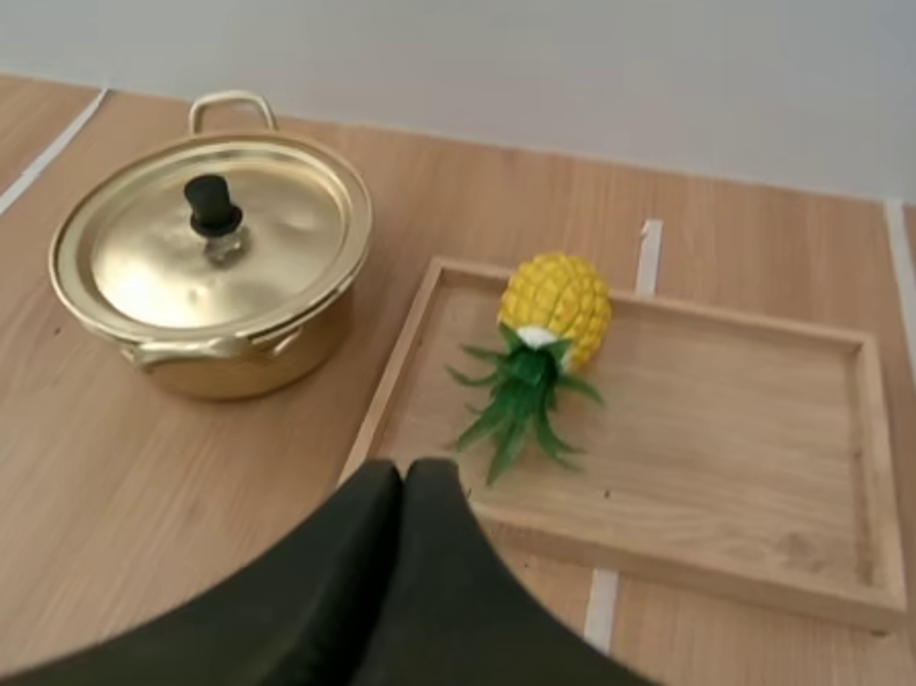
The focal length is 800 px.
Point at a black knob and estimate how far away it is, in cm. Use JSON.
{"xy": [210, 205], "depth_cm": 41.2}
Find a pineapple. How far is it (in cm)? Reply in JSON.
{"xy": [552, 310], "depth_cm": 40.6}
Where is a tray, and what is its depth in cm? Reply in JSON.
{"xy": [820, 480], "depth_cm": 40.0}
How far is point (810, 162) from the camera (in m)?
0.55
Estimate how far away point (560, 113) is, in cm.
57.0
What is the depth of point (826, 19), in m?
0.48
